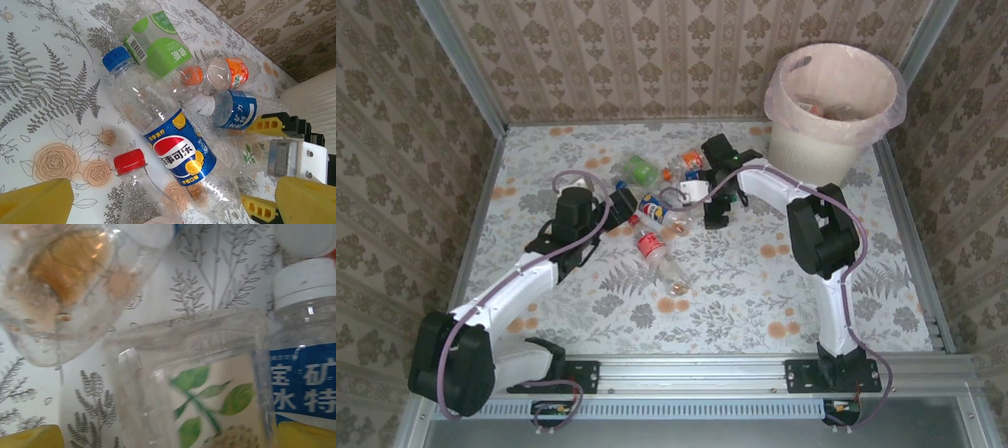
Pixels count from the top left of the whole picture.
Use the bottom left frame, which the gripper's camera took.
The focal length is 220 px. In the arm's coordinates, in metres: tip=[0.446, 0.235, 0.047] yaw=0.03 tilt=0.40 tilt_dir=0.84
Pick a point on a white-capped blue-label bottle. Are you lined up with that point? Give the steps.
White-capped blue-label bottle: at (305, 385)
Spot straight below the gripper: (155, 410)
Offset right in the picture ~ 0.056 m
Offset up in the picture ~ 0.020 m
Picture right, in the arm's axes = (cos(yaw), sin(yaw)) = (cos(0.03), sin(0.03)) = (1.000, 0.030)
Picture up, in the arm's axes = (-sin(yaw), cos(yaw)) = (-0.030, 1.000)
Move = offset right * picture right + offset up * picture up = 0.056 * (1.000, 0.030) + 0.020 * (-0.030, 1.000) = (0.055, 0.022) m
Target = tip + move = (0.446, 0.235) + (0.055, 0.022) = (0.501, 0.257) m
Length of the move = sqrt(0.055**2 + 0.022**2) = 0.059 m
Lined up (within 0.02 m)? 0.059 >= 0.02, so no
